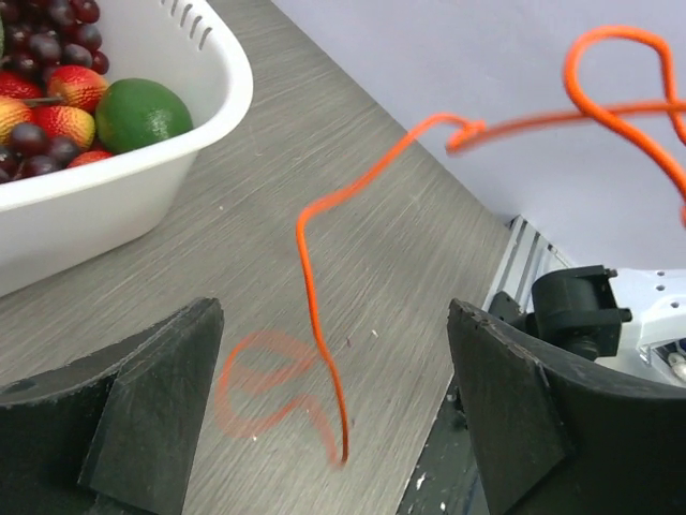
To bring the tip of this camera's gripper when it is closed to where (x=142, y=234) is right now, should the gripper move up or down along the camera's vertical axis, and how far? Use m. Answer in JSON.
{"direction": "up", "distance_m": 0.038}

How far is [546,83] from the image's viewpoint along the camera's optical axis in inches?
22.77

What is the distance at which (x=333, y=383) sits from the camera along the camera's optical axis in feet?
1.20

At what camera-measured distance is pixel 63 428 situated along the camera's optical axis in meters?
0.07

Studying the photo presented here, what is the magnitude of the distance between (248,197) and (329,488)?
27.4cm

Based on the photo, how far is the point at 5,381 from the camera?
25.2 cm

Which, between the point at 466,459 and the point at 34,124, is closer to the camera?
the point at 34,124

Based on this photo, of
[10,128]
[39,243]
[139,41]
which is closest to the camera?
[39,243]

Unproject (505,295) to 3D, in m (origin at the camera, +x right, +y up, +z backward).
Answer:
(0.214, -0.048, -0.558)

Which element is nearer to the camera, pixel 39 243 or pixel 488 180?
pixel 39 243

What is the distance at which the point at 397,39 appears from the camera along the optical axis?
641 mm

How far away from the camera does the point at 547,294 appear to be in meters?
0.41

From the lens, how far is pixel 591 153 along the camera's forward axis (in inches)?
23.71

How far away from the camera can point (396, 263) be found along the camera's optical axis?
49.1 cm

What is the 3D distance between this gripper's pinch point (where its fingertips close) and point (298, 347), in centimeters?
22.9

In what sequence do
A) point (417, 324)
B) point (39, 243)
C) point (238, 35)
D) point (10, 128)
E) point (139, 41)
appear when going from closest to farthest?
point (39, 243) → point (10, 128) → point (139, 41) → point (417, 324) → point (238, 35)

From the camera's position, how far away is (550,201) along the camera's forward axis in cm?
66.8

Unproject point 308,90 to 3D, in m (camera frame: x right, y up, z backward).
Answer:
(-0.050, 0.235, -0.584)

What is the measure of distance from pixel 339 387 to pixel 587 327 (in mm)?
225

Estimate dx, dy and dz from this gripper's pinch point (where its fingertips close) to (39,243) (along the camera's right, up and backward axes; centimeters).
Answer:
(-16.6, 2.8, -8.2)

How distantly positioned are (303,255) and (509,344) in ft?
1.08

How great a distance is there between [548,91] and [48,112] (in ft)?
1.93

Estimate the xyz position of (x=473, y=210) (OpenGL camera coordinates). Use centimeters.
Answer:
(19.9, 7.5, -64.7)

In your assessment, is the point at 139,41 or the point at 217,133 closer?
the point at 217,133

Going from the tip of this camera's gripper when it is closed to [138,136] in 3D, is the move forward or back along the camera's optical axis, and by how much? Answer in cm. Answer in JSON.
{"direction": "forward", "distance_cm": 13.5}

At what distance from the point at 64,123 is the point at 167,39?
100 millimetres
